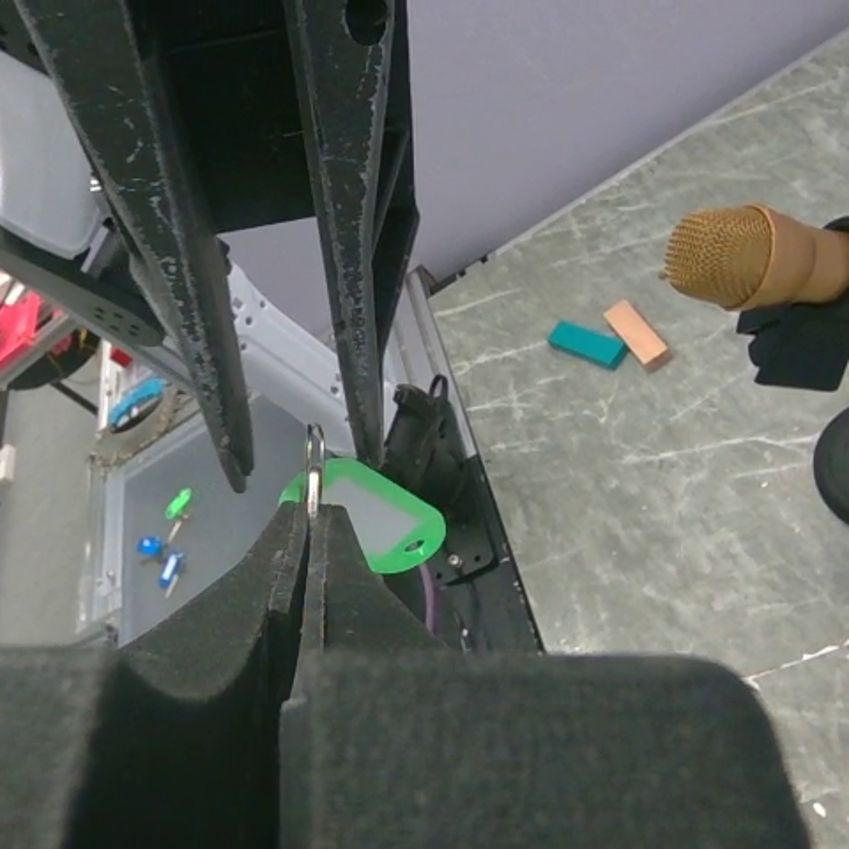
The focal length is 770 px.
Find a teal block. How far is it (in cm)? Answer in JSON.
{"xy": [575, 340], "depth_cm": 73.1}
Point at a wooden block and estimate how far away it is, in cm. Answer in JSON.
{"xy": [623, 319], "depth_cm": 70.4}
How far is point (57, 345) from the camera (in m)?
1.480
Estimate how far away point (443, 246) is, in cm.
89.7
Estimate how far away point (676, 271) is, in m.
0.361
